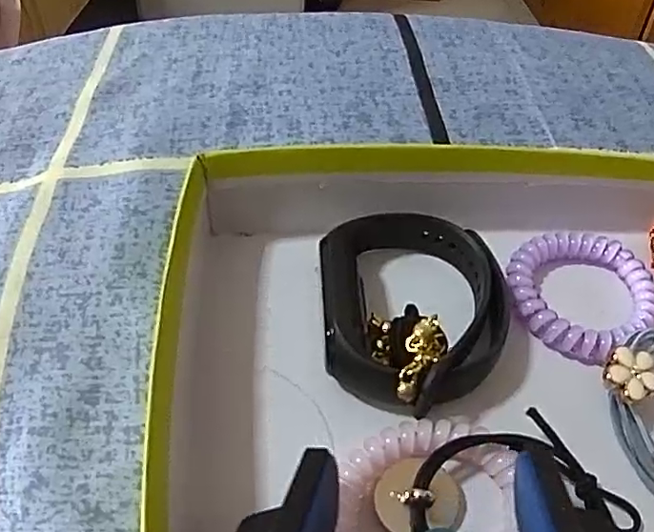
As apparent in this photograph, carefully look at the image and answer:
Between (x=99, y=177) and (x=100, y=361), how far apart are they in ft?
0.27

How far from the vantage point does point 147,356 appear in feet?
0.53

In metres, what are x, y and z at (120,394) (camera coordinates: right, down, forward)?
(-0.058, 0.034, 0.153)

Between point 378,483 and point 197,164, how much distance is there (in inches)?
4.07

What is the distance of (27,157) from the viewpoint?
220 millimetres

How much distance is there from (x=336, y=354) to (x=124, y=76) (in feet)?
0.61

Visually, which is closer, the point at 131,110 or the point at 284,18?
the point at 131,110

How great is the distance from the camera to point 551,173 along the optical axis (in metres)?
0.18

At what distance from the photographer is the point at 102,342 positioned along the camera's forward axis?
16.4cm

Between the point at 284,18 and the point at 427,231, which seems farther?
the point at 284,18

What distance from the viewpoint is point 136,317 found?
0.558ft

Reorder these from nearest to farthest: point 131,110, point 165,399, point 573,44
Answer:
point 165,399 < point 131,110 < point 573,44

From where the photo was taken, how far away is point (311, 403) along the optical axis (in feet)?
0.50

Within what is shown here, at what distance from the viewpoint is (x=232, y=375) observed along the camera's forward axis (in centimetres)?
15.7

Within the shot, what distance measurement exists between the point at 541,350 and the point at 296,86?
157 mm

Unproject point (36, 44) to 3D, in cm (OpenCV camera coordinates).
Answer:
(-16.7, -12.5, 28.5)

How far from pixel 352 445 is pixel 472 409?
3.4 cm

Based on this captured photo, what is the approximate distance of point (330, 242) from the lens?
0.547 ft

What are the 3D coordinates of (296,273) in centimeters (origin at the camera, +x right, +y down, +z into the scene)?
(-1.0, 0.2, 18.1)

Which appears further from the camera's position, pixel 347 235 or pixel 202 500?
pixel 347 235

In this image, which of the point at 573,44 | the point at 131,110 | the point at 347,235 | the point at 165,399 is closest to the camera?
the point at 165,399

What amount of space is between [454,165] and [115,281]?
0.369ft

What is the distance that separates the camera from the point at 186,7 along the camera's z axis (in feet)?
3.92
